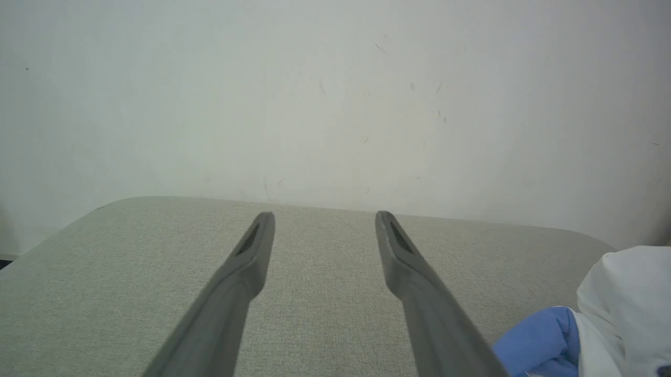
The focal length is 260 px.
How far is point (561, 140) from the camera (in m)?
0.649
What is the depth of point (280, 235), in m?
0.400
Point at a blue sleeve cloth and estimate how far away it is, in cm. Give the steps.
Position in the image: (537, 350)
Edge pixels: (497, 341), (578, 341)
Apparent size = 578 − 497 = 81 px
Actual size ≈ 6.9 cm
Distance = focal length × actual size ÷ apparent size = 260 × 6.9 ÷ 81 = 22.1 cm
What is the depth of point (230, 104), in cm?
58.3
